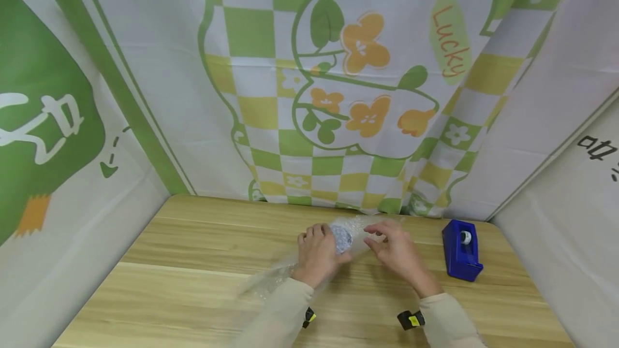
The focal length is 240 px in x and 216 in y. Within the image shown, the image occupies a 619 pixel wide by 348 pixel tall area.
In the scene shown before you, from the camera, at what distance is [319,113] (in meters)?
0.451

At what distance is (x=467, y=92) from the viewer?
47.9 centimetres

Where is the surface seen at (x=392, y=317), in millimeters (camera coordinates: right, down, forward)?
(156, 333, 491)

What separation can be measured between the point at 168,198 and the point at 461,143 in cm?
80.8

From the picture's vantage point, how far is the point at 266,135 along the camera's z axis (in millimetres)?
490

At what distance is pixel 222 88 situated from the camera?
0.422m

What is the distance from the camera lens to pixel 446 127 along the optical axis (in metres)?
0.548

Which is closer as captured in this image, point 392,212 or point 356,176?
point 356,176

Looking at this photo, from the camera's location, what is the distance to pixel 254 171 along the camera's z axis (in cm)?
61.6

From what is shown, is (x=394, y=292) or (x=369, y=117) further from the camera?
(x=394, y=292)

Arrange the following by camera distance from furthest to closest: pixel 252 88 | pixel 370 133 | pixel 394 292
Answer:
pixel 394 292, pixel 370 133, pixel 252 88

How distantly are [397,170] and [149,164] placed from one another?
63.8 cm

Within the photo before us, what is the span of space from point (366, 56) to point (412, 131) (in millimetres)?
201

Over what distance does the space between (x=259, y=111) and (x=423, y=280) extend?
0.443 meters

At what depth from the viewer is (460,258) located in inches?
22.47

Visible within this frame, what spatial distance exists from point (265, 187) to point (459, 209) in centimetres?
60.8

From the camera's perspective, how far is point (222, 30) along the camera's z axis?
355mm

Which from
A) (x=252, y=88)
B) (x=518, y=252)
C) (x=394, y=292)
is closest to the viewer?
(x=252, y=88)

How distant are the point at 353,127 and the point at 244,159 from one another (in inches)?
11.32

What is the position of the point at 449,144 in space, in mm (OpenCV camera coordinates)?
(309, -75, 556)

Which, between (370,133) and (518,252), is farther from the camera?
(518,252)

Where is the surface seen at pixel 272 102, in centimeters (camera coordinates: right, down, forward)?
(-8.4, -14.6, 44.1)

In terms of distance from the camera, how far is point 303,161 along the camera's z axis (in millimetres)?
544
